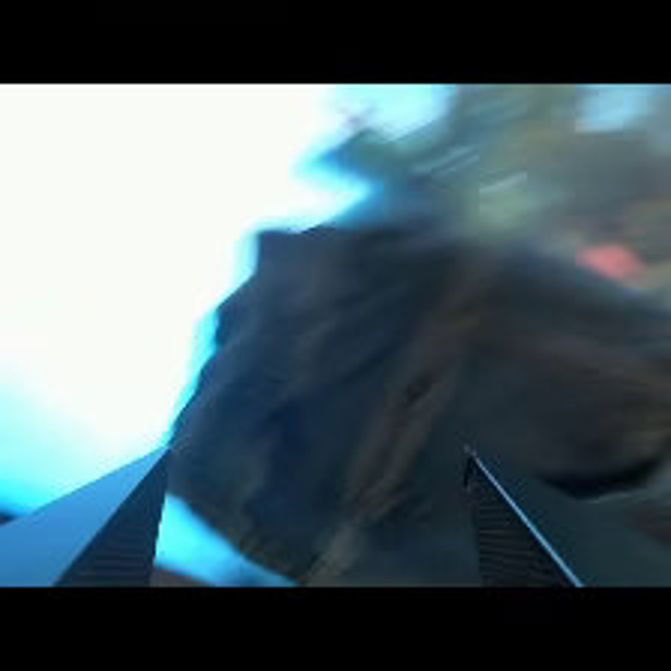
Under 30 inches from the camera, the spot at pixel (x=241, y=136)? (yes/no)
yes
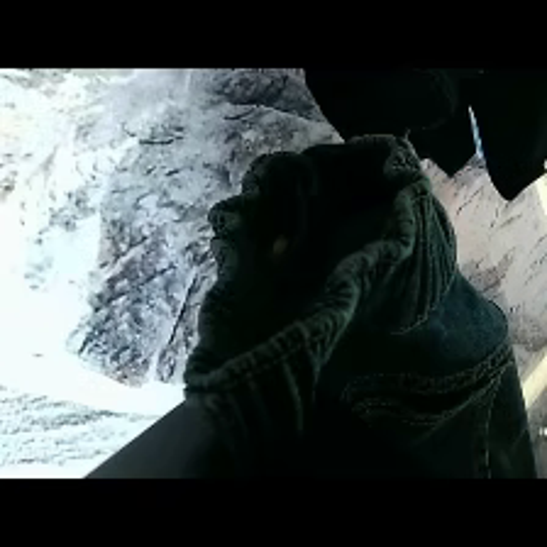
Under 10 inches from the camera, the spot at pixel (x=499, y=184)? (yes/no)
no
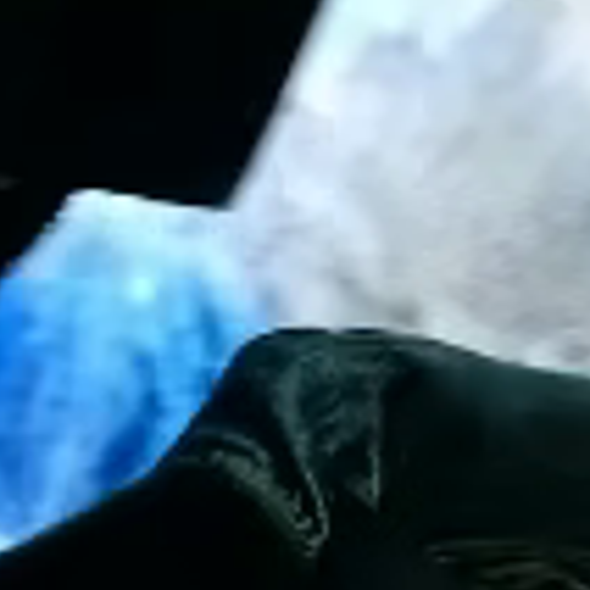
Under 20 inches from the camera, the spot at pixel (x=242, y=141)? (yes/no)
yes
